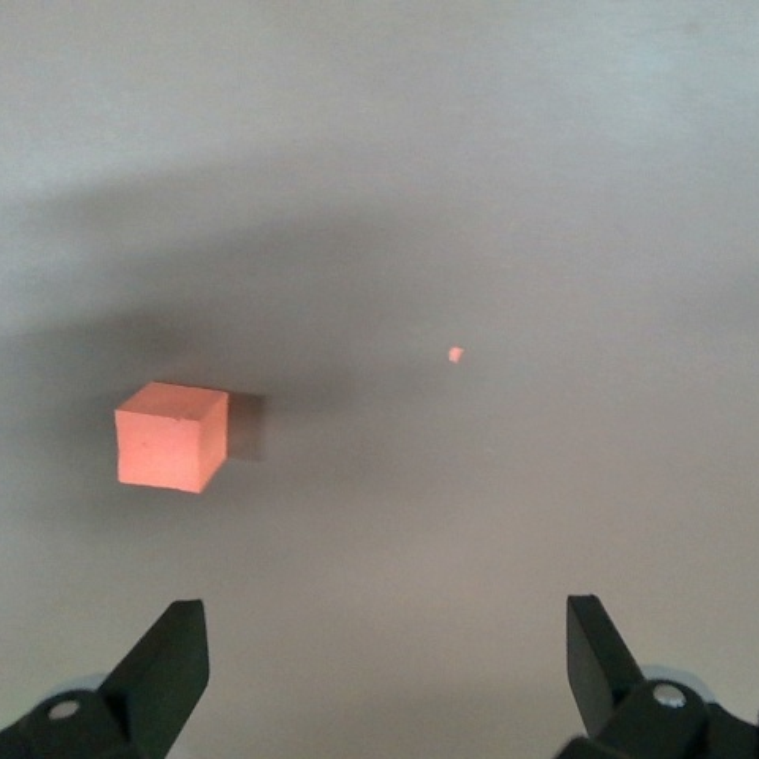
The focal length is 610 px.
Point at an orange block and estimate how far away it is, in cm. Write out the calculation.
Location: (173, 426)
Endpoints: (118, 429), (226, 444)
Size in pixels = sqrt((226 - 118)**2 + (444 - 429)**2) = 109 px
Actual size ~ 8.0 cm
Depth = focal length * actual size / size in pixels = 610 * 8.0 / 109 = 44.8 cm
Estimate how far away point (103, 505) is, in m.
0.53
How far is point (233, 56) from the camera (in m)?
0.40
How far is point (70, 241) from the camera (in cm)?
44.4
